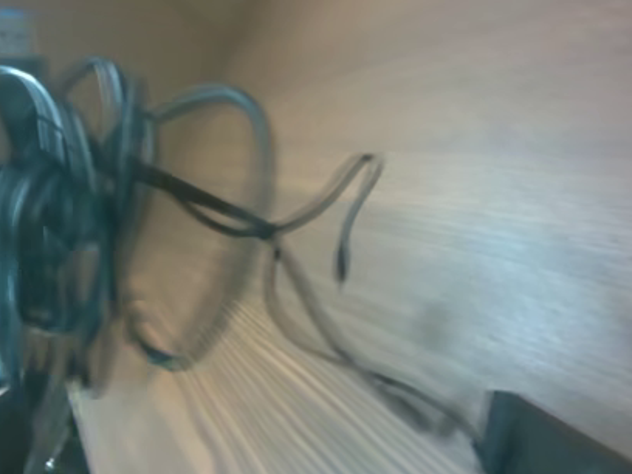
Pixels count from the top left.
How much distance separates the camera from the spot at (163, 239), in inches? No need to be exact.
29

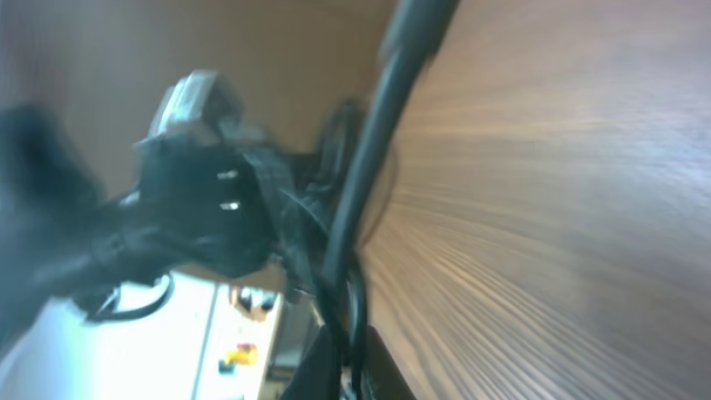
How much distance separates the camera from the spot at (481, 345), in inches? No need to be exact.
13

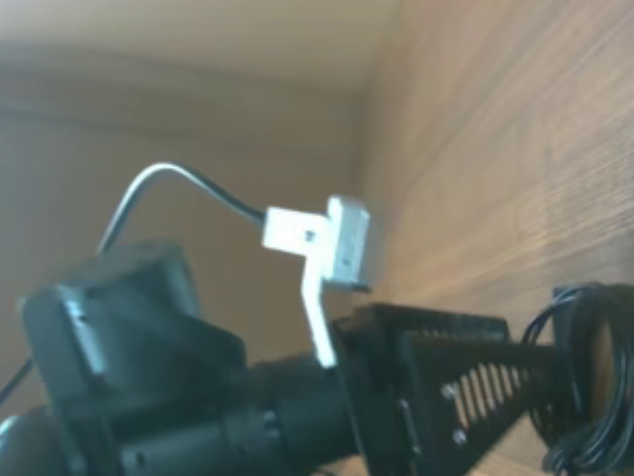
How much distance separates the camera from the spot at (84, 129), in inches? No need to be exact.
42

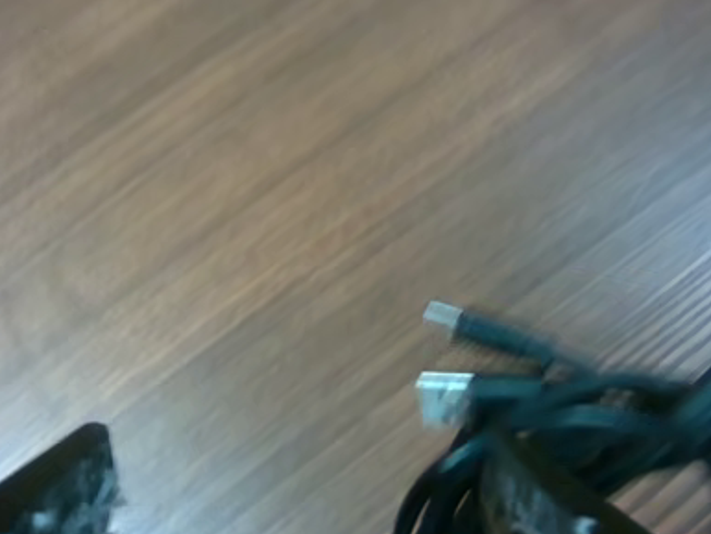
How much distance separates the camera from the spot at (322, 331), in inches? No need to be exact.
12

